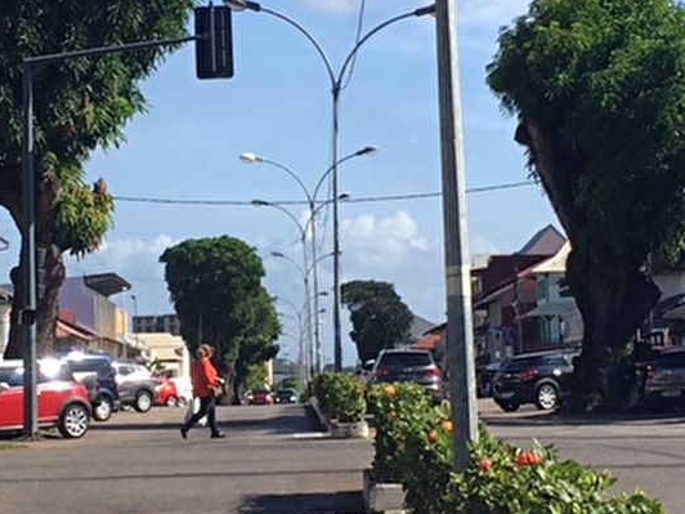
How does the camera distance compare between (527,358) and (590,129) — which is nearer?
(590,129)

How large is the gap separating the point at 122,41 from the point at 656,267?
1551 inches

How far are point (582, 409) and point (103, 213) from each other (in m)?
12.7

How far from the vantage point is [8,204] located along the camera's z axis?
1433 inches

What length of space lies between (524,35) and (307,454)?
1850 centimetres

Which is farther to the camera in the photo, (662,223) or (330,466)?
(662,223)

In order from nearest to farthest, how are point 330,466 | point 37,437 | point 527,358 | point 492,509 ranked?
point 492,509 → point 330,466 → point 37,437 → point 527,358

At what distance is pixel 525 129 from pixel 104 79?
11278 millimetres

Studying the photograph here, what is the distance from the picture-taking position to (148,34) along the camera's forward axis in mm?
34640

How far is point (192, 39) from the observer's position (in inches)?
966

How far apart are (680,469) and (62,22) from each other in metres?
18.5

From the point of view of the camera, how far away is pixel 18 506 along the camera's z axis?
57.1 ft

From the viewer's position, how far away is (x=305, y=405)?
150ft

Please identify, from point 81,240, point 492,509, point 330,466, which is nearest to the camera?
point 492,509

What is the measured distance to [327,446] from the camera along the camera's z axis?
25444 mm

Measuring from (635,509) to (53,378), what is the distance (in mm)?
26225

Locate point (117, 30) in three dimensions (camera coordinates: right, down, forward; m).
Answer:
(-4.69, -4.73, 33.76)

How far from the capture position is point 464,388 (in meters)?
10.6

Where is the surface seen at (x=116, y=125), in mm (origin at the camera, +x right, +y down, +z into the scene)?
(-4977, -2896, 35635)

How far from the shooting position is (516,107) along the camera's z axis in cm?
3953

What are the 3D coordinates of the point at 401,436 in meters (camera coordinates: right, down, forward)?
(0.48, 1.46, 13.33)

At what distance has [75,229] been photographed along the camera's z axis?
36.2 meters

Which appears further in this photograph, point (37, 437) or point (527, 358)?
point (527, 358)
